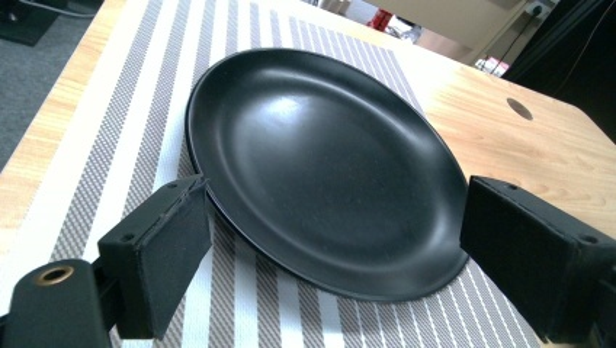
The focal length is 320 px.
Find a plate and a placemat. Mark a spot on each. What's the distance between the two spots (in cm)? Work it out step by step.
Plate: pixel (327, 164), depth ≈ 23.2 cm
Placemat: pixel (249, 308), depth ≈ 15.3 cm
Difference in the image plane ≈ 8.4 cm
Depth difference = 23.2 − 15.3 = 7.9 cm
Distance = √(difference in the image plane² + depth difference²) = √(8.4² + 7.9²) = 11.5 cm
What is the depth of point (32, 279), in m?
0.059
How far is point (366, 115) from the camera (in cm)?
27.9
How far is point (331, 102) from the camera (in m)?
0.273
